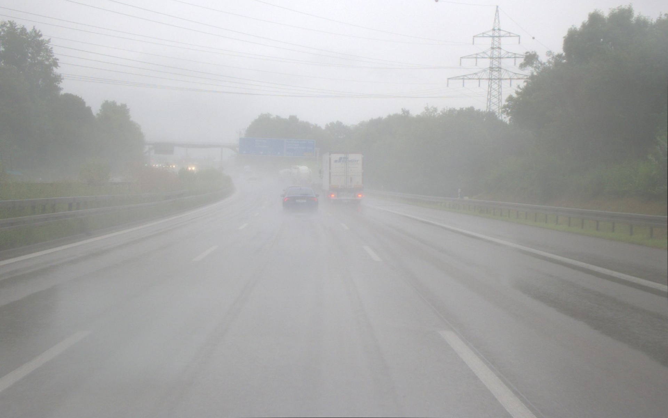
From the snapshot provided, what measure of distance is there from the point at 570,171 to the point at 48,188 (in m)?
36.7

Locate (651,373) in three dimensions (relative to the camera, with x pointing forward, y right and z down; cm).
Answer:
(979, 263, 138)

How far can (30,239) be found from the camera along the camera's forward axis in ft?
94.3

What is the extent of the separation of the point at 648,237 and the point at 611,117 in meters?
33.3

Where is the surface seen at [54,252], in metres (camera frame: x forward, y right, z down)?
(26.47, -6.16, 1.06)

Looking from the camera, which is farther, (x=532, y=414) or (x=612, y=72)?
(x=612, y=72)

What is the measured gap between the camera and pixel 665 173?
1761 inches

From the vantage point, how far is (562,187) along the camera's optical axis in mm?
65227

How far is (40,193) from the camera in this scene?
35325 millimetres

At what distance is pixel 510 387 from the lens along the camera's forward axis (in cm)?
890

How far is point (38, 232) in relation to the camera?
2978 cm

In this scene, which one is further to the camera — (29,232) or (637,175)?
(637,175)

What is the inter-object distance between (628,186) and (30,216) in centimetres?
3079

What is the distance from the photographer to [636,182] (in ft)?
171

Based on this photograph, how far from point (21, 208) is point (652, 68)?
1432 inches

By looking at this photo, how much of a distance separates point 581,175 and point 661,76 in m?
9.92

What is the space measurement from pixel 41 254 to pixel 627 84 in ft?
125

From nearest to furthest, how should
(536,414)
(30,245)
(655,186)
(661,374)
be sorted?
1. (536,414)
2. (661,374)
3. (30,245)
4. (655,186)

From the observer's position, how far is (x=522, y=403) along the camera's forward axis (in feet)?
27.8

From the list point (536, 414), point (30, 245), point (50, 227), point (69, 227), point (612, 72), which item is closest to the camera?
point (536, 414)

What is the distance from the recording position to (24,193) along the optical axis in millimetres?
34859

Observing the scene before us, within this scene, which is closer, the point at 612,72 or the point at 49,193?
the point at 49,193

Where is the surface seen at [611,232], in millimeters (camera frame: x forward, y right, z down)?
(35506, 8337, 827)
